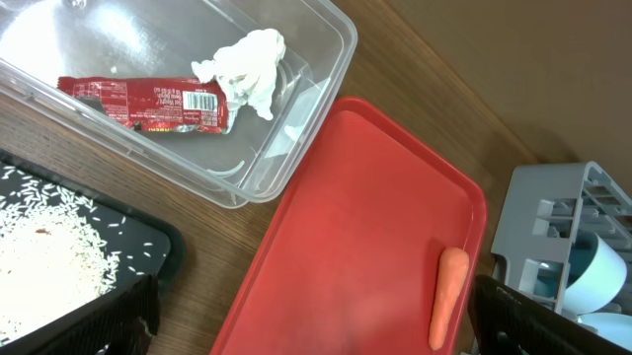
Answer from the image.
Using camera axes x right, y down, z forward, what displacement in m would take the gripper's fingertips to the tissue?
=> (-0.068, -0.136, 0.204)
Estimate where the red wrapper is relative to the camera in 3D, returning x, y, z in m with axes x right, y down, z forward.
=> (-0.144, -0.068, 0.275)
